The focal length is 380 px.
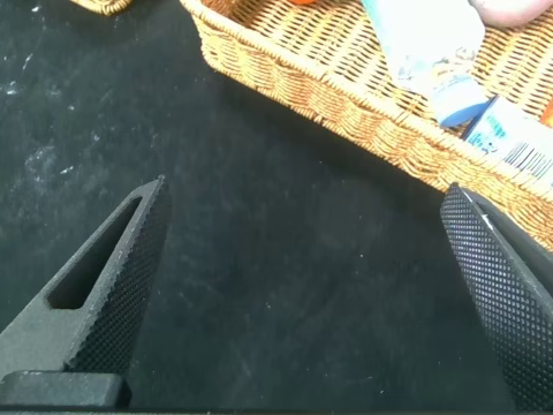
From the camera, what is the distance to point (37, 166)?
1.037 ft

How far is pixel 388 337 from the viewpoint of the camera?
0.255 meters

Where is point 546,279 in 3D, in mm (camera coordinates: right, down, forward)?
(64, 17, 87)

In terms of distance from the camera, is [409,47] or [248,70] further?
[248,70]

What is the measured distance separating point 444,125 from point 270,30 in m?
0.171

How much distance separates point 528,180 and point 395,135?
0.269 ft

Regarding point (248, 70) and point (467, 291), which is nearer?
point (467, 291)

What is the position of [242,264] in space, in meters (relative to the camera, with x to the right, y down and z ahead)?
(-0.025, 0.042, 0.279)

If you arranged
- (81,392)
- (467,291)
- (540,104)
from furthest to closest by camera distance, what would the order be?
(540,104) → (467,291) → (81,392)

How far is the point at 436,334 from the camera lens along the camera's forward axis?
9.95 inches

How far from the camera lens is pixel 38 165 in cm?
31.6

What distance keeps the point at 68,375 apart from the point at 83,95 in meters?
0.326

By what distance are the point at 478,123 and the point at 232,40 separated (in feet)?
0.577

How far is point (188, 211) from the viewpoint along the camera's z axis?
294 millimetres

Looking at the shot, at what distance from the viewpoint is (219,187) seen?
0.973 ft

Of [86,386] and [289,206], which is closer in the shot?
[86,386]

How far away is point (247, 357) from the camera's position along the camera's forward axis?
260mm

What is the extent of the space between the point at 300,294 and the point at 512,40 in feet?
0.874

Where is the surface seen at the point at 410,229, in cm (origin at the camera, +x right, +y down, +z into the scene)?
(9.8, 1.7, 27.4)

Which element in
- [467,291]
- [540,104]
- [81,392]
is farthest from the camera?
[540,104]

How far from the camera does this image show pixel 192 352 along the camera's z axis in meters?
0.265

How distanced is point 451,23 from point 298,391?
0.268 meters

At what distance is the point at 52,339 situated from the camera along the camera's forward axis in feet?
0.232
